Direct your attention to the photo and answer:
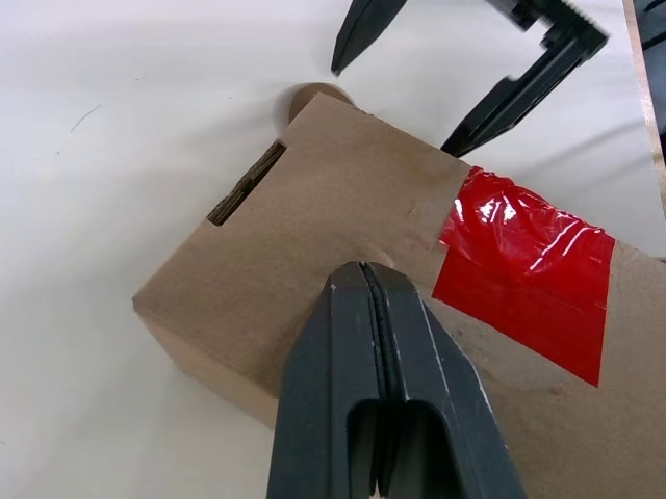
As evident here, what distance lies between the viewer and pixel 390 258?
0.11 m

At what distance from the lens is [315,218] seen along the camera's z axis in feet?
0.36

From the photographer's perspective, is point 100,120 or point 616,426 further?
point 100,120

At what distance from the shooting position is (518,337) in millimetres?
101

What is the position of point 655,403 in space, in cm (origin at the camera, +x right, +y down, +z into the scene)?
(7.7, 3.7, 9.6)

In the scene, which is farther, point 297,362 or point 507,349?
point 507,349

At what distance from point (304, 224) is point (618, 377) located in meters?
0.09

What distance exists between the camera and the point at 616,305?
0.358 feet

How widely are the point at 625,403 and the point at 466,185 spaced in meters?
0.07

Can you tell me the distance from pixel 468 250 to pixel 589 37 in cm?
10.2

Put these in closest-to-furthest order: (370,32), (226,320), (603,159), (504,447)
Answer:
(504,447), (226,320), (370,32), (603,159)

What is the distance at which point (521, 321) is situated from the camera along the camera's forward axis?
10.3 centimetres

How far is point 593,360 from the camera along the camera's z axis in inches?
3.95

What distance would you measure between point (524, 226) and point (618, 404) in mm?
50

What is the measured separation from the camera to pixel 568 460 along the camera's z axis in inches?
3.49

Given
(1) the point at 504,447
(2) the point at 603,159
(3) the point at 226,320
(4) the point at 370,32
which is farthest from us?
(2) the point at 603,159

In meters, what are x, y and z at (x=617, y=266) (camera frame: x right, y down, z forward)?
(0.081, 0.005, 0.115)

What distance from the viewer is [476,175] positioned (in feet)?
0.41

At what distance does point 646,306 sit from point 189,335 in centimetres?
11.9

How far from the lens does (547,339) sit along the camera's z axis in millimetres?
101

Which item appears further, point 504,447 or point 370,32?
point 370,32

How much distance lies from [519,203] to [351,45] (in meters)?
0.09

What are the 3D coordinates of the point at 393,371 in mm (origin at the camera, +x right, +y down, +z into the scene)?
(9, 18, 61)
